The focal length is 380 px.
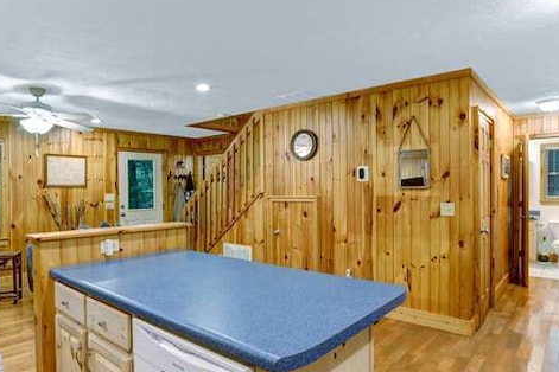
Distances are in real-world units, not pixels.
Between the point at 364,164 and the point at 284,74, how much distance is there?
1.38 meters

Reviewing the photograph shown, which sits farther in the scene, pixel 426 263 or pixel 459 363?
pixel 426 263

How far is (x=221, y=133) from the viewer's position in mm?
7428

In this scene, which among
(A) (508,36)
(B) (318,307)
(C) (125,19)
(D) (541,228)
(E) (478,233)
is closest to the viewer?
(B) (318,307)

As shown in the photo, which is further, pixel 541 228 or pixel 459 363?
pixel 541 228

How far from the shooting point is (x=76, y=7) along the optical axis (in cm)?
217

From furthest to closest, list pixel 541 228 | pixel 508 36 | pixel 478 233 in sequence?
pixel 541 228 → pixel 478 233 → pixel 508 36

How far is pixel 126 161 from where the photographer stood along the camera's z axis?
6865 mm

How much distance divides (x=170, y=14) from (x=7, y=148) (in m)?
4.50

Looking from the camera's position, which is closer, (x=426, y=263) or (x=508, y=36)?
(x=508, y=36)

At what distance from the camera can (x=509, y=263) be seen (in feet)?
18.3

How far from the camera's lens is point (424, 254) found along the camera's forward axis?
392 centimetres

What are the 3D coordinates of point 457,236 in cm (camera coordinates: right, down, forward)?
(165, 48, 371)

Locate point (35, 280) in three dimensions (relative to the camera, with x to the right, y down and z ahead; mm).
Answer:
(-1358, 524, 2007)

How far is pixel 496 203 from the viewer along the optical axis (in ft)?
15.0

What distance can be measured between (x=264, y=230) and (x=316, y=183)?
97 cm

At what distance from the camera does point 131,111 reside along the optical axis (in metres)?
5.16

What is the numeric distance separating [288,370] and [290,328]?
0.72ft

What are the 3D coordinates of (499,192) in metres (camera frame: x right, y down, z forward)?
(2.57, 0.08, 4.73)

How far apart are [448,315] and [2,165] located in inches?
238

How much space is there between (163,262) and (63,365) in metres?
0.74

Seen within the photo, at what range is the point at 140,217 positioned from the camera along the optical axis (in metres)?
7.11

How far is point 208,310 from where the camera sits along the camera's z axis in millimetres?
1389
